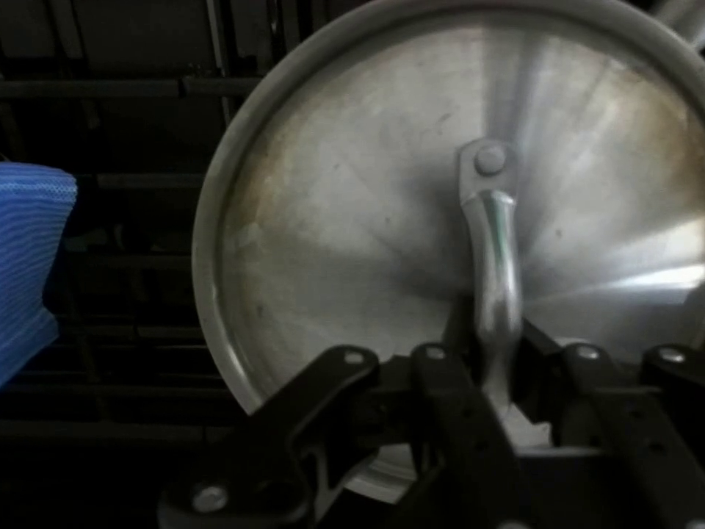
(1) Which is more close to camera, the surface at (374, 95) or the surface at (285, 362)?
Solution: the surface at (374, 95)
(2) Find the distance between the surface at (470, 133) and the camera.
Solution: 0.168 metres
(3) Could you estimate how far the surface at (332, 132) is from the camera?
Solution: 0.178 metres
